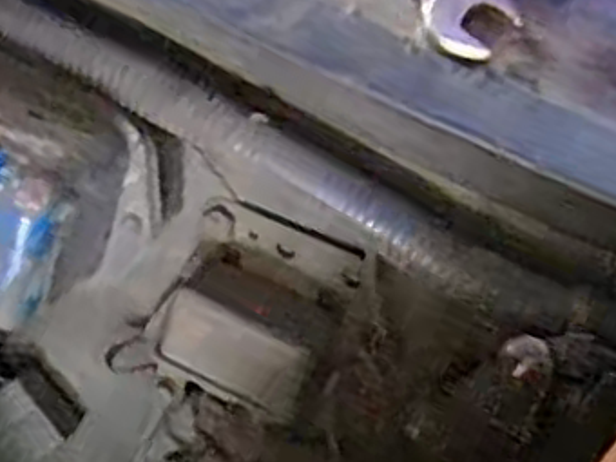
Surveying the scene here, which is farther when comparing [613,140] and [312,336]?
[312,336]

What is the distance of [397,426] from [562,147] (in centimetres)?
10.1

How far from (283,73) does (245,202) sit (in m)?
0.048

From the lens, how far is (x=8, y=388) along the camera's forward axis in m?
0.389

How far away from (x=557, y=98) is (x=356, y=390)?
11.2cm

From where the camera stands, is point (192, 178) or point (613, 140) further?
point (192, 178)

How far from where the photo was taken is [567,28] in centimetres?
33.1

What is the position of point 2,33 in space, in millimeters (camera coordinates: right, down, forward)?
(-93, -60, 330)

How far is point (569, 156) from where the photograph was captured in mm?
308

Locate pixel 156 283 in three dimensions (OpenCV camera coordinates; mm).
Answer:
(-52, 18, 377)

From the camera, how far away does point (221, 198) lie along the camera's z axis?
14.09 inches

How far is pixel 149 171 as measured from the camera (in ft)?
1.093

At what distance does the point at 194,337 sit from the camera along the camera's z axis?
0.348 meters

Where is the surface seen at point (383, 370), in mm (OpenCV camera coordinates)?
(24, 43, 342)

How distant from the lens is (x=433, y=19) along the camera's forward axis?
32.6 centimetres

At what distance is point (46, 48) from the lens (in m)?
0.330

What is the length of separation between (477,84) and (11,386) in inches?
7.72

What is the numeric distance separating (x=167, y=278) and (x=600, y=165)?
15.2 centimetres

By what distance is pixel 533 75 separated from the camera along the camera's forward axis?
0.322 m

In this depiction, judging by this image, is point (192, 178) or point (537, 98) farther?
point (192, 178)
